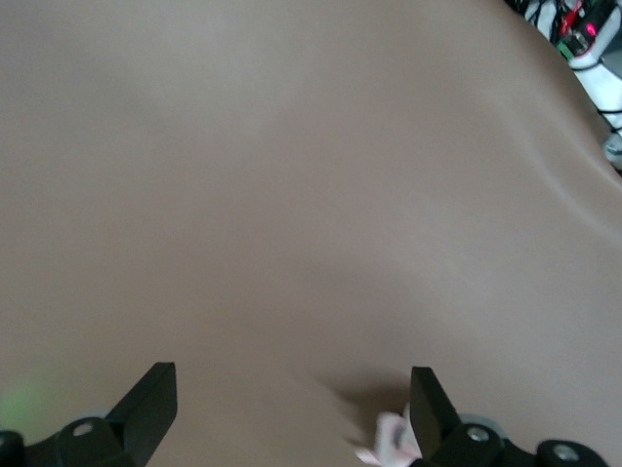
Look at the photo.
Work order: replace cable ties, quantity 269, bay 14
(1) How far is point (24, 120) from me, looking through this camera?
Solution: 53.9cm from the camera.
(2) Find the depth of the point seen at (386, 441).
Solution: 59.7cm or so.
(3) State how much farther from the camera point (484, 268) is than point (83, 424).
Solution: by 49.3cm
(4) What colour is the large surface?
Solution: The large surface is beige.
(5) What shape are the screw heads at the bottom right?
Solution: The screw heads are round.
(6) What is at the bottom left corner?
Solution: A black gripper finger
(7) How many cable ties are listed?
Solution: 269 cable ties
